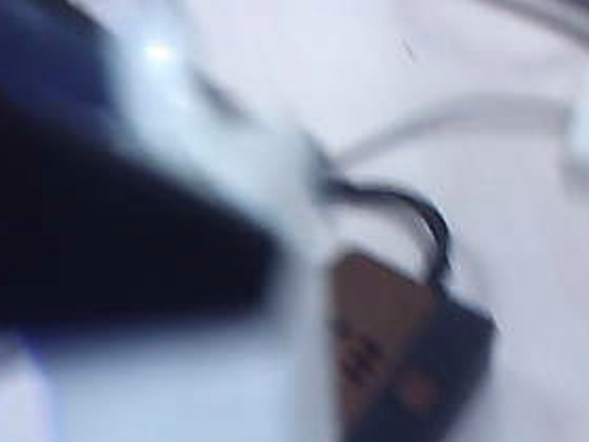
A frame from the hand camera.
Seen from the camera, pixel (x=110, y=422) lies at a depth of 4.4 inches.
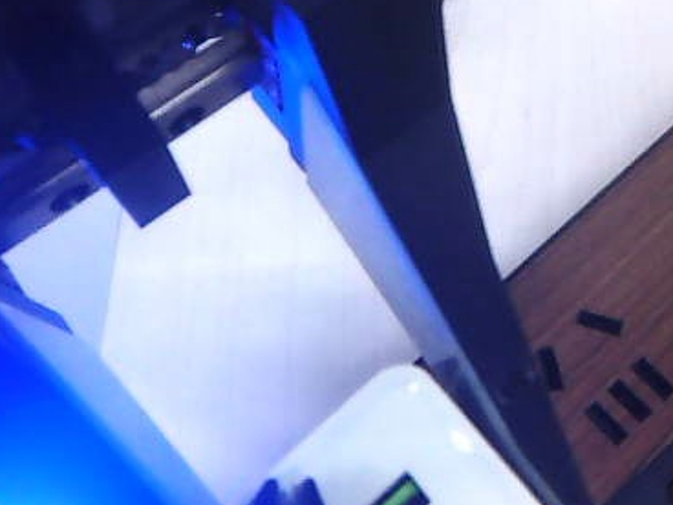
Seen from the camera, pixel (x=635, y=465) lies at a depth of 6.6 inches.
